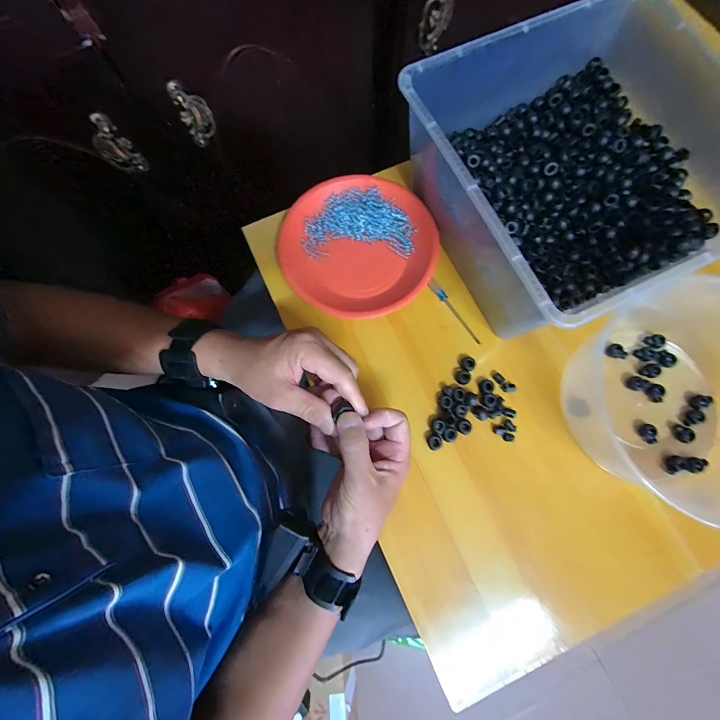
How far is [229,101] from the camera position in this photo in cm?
47.0

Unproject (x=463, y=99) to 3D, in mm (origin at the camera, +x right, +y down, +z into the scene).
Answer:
(120, -300, 386)

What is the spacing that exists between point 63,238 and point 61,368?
37.7cm

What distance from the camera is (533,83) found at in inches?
15.92

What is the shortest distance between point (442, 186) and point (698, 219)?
0.285 metres

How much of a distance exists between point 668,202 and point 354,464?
0.453m

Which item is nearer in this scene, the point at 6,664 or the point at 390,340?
the point at 6,664

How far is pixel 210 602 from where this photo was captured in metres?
0.281

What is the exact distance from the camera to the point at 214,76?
437 millimetres

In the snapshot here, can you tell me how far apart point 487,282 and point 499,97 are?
0.221m

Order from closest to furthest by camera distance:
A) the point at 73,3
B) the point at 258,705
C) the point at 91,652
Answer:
1. the point at 91,652
2. the point at 258,705
3. the point at 73,3

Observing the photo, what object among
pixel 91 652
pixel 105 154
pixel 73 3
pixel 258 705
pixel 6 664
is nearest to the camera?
pixel 6 664

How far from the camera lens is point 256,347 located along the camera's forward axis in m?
0.300

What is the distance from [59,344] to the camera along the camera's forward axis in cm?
29.3

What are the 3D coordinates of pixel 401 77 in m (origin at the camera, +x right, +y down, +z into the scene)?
(0.041, -0.281, 0.333)

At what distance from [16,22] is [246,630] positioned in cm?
61.3

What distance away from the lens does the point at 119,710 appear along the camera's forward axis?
0.182 meters

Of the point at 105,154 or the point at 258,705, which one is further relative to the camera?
the point at 105,154

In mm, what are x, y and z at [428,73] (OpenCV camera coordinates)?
(69, -291, 340)

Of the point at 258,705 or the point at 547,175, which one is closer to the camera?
the point at 258,705

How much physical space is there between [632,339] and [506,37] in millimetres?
363

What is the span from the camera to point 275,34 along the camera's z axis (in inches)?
16.77

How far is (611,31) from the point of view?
0.376m
